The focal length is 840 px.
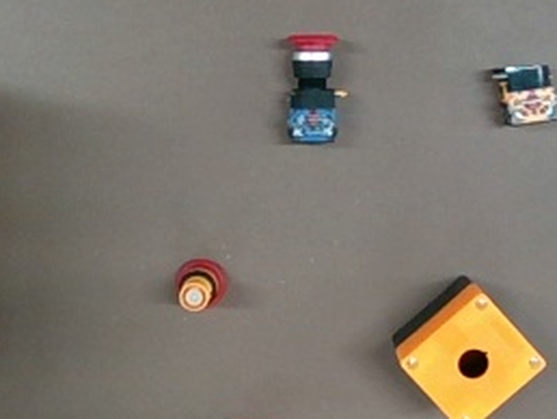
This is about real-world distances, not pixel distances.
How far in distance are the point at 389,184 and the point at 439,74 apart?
0.298ft

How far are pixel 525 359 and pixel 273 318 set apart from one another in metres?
0.19

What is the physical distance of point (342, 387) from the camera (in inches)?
25.93

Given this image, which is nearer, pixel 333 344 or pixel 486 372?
pixel 486 372

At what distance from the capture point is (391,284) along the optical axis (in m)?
0.65

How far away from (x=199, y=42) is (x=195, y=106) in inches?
1.91

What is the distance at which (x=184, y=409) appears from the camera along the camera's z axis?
2.177 feet

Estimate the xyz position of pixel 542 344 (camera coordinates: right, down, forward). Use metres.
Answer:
(0.206, 0.105, 0.650)

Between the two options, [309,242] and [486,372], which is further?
[309,242]

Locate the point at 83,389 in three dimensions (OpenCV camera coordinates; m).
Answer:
(-0.154, 0.142, 0.664)

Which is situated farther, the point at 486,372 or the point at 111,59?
the point at 111,59

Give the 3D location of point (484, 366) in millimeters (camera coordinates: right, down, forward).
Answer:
(146, 111, 594)

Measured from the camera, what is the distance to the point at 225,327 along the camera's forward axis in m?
0.66

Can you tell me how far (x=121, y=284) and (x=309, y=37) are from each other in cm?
23.7

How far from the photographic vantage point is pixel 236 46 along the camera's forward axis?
62.7 cm

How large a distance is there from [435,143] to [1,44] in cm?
33.6

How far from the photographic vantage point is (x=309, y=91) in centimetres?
60.5

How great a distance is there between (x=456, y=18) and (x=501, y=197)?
0.14 metres

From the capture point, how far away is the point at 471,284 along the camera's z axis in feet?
1.97

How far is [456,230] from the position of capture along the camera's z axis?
641 mm

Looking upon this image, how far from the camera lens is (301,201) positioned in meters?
0.64
